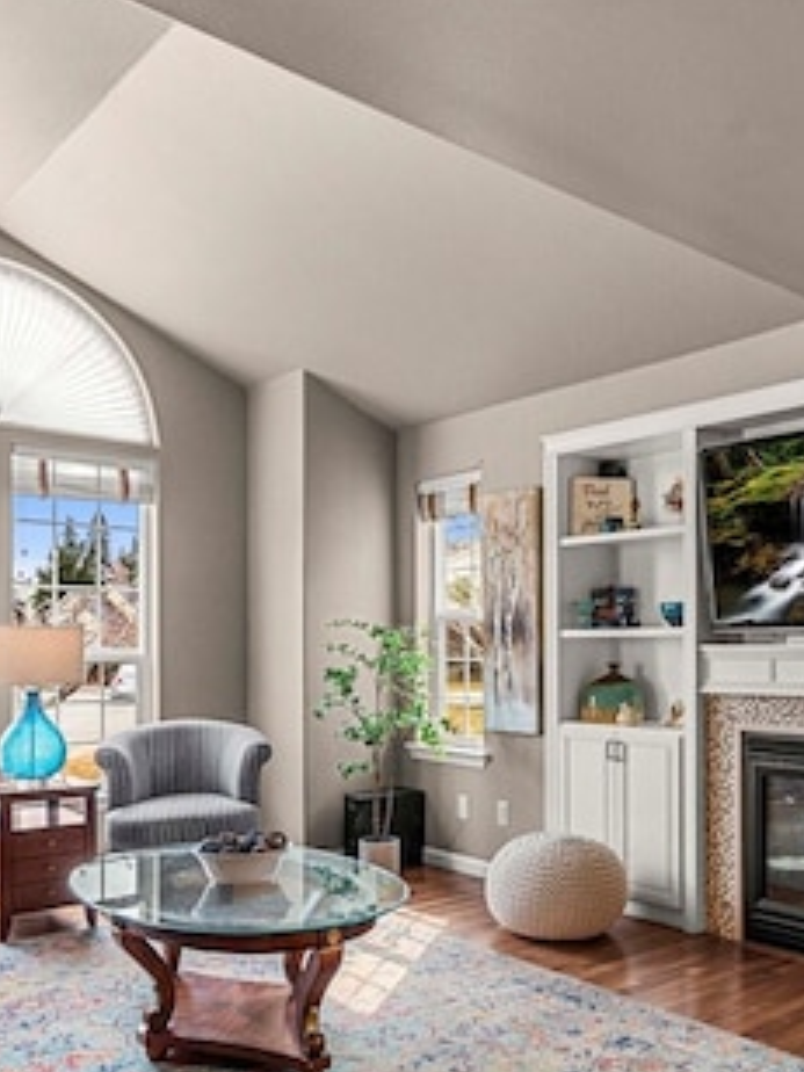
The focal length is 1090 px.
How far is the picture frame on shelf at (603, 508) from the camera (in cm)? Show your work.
Edge pixels: (567, 505), (638, 505)
True size ≈ 33.5 cm
Apparent size = 638 - 567 = 71 px
Distance from the camera = focal length · true size / apparent size = 1090 · 33.5 / 71 = 514.3 cm
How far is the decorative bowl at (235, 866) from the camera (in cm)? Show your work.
Edge pixels: (197, 858), (285, 856)
True size ≈ 27.5 cm
Apparent size = √((285 - 197)² + (858 - 856)²) = 88 px
Distance from the camera = focal length · true size / apparent size = 1090 · 27.5 / 88 = 340.6 cm
